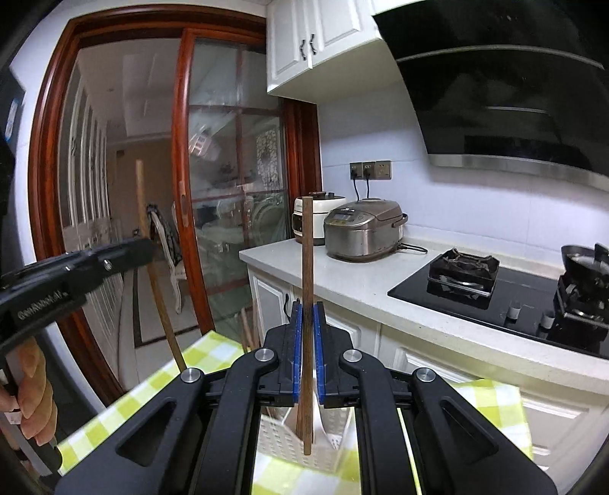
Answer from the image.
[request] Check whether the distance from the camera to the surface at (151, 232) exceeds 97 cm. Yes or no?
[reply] yes
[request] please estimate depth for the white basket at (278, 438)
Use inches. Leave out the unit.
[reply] 9.0
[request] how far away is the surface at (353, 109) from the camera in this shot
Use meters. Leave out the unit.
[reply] 1.100
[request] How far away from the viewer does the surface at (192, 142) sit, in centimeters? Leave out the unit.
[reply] 99.1
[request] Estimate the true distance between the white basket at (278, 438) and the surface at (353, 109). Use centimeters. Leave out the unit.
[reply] 136.8
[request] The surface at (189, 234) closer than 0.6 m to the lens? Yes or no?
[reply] no
